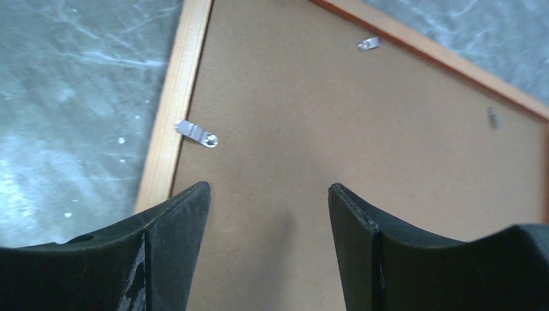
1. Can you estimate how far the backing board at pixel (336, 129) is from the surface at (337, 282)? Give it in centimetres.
10.6 cm.
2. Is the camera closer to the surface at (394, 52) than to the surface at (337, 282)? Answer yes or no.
No.
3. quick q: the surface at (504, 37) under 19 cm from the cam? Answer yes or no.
No.
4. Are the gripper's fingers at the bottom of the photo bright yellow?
No, the gripper's fingers are black.
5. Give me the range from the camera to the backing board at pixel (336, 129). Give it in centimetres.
19.8 cm.
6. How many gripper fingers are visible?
Two fingers
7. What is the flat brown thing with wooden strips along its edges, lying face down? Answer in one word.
Frame
